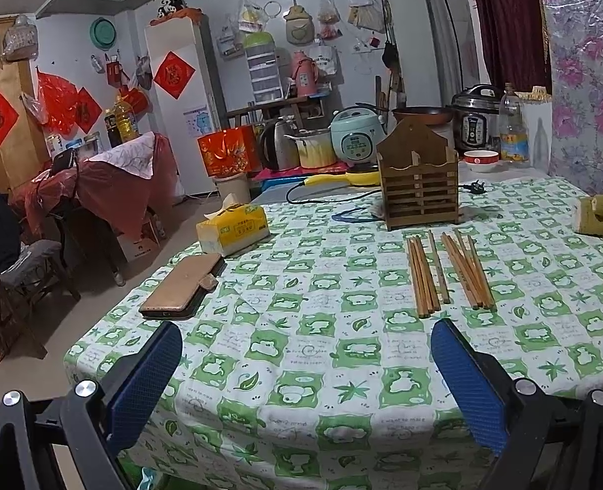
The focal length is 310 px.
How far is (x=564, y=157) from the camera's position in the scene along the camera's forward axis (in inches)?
26.29

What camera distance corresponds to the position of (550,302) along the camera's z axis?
0.270 metres

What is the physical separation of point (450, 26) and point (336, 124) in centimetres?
183.2

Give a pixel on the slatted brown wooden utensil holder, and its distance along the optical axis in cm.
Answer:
[416,184], 51.8 cm

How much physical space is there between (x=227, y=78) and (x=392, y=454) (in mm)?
2980

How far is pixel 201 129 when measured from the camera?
8.158 ft

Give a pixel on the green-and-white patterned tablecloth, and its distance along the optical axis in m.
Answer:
(307, 370), 0.273 m

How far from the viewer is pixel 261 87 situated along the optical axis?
7.189ft

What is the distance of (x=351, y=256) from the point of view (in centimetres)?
48.6

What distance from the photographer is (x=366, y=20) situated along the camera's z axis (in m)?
2.040

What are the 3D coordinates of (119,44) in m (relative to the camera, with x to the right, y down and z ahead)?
(-1.920, -2.068, 2.271)

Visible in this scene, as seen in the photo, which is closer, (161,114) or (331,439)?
(331,439)

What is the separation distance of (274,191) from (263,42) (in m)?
1.651

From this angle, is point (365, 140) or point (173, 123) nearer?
point (365, 140)

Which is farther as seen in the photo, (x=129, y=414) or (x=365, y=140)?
(x=365, y=140)

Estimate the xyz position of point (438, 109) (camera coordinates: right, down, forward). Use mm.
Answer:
(564, -556, 1088)

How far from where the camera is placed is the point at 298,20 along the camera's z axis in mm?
2115

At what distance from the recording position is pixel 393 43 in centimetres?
207.4

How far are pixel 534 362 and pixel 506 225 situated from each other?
0.345m
